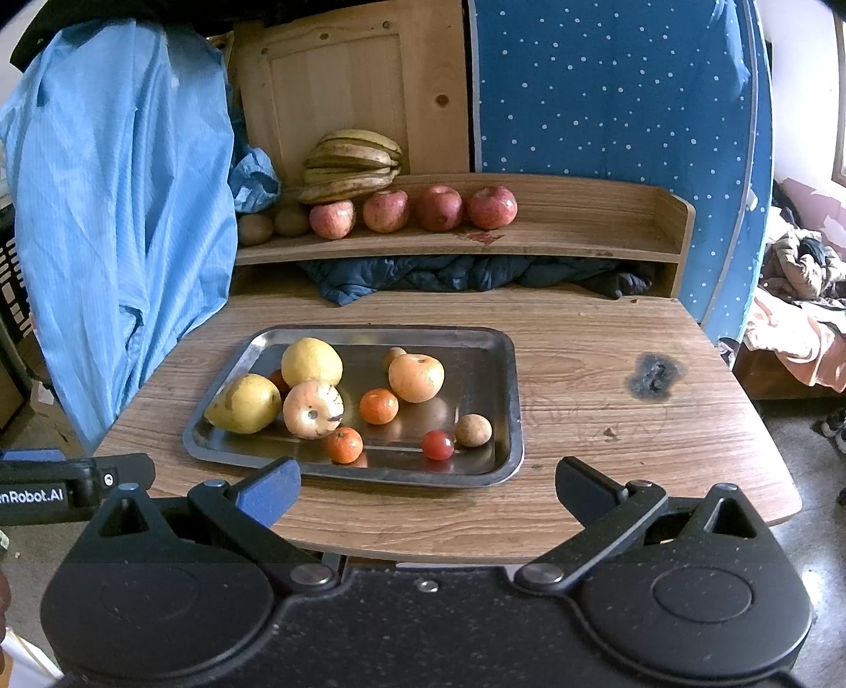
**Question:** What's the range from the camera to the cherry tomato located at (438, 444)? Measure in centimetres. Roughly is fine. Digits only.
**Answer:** 30

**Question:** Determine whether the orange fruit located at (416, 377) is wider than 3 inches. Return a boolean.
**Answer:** False

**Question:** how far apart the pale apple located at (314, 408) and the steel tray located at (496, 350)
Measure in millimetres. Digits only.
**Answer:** 195

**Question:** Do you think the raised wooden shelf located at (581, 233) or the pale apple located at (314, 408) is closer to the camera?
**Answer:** pale apple

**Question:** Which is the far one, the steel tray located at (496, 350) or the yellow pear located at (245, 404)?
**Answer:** steel tray

